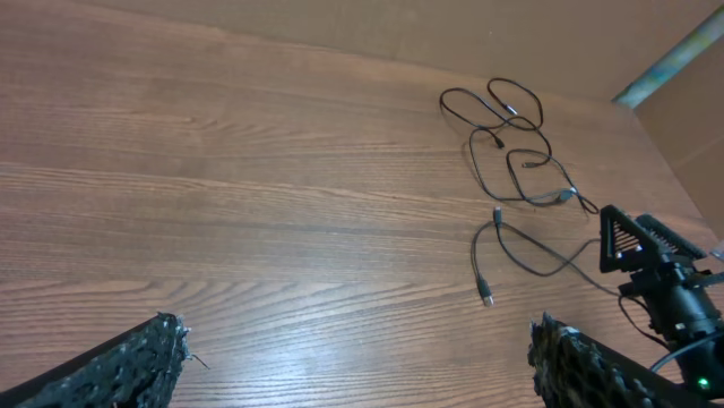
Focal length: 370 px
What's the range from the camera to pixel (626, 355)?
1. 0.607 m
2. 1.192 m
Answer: 1. 0.607 m
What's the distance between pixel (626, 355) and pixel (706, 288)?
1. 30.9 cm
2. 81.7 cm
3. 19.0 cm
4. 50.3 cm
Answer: 1. 30.9 cm
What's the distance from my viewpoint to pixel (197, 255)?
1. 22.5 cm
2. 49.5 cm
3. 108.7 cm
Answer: 2. 49.5 cm
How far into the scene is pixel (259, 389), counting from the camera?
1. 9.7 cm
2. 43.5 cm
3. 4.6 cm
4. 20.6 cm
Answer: 2. 43.5 cm
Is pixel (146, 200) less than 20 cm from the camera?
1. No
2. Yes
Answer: 1. No
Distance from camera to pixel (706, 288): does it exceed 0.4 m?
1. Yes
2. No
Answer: 1. Yes
